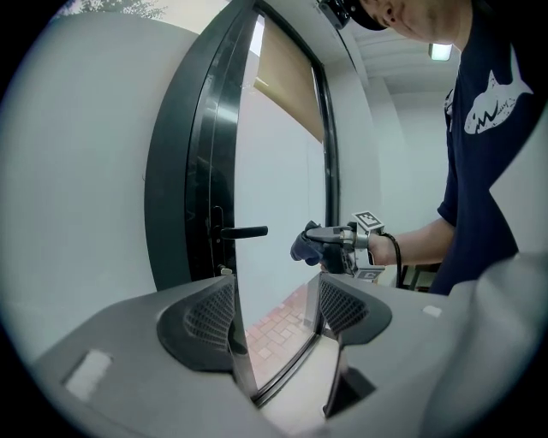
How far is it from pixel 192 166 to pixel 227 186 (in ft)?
0.321

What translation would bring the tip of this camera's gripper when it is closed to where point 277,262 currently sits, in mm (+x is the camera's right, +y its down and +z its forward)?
(2, 122, 372)

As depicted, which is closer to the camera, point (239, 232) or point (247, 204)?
point (239, 232)

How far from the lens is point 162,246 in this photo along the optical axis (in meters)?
0.162

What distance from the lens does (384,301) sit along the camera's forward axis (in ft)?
0.127

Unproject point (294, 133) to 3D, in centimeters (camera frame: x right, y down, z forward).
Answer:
(9.2, -39.0, 54.2)

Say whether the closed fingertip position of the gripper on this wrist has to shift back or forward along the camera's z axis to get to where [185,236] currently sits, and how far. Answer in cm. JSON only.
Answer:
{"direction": "forward", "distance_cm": 8.4}

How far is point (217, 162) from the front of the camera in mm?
256

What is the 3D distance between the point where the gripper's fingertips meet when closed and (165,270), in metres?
0.197

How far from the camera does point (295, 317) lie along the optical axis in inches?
45.54

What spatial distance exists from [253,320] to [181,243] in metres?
0.393

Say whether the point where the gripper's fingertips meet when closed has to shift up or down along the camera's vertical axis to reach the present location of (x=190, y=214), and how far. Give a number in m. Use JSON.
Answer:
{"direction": "up", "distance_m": 0.058}

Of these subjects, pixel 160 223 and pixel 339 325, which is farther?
pixel 160 223

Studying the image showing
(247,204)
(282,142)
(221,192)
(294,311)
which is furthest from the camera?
(294,311)

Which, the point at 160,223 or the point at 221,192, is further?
the point at 221,192

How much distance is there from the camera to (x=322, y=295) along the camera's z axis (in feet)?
0.278

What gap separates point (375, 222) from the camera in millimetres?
270

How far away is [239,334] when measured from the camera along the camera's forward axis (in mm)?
318

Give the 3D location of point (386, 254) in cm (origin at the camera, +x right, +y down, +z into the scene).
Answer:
(24.3, 8.3, 22.5)

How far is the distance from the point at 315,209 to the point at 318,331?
3.655ft

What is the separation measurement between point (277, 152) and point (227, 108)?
0.789ft

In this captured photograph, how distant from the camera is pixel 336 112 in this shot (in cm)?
81.0

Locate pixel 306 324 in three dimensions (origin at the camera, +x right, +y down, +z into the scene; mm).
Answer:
(304, 1066, 1039)

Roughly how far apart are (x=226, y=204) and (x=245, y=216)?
8.2 centimetres

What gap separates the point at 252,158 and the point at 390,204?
1013mm

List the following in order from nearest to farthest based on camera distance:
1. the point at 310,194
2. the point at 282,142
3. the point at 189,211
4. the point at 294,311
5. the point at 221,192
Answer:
the point at 189,211 → the point at 221,192 → the point at 282,142 → the point at 310,194 → the point at 294,311

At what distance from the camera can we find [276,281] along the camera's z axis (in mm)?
479
